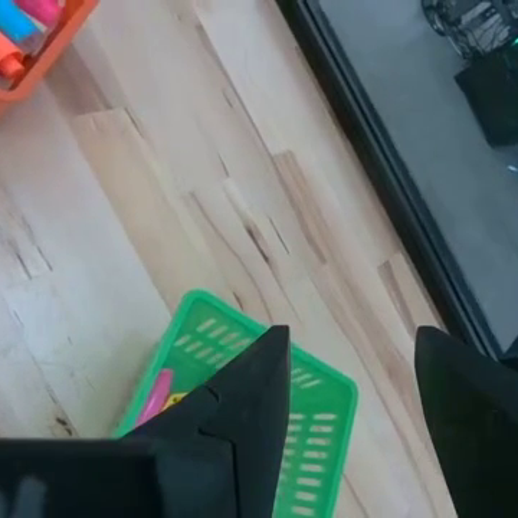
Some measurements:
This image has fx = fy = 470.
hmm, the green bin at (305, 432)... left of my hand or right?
left
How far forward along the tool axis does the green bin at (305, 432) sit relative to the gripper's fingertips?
11.5 cm
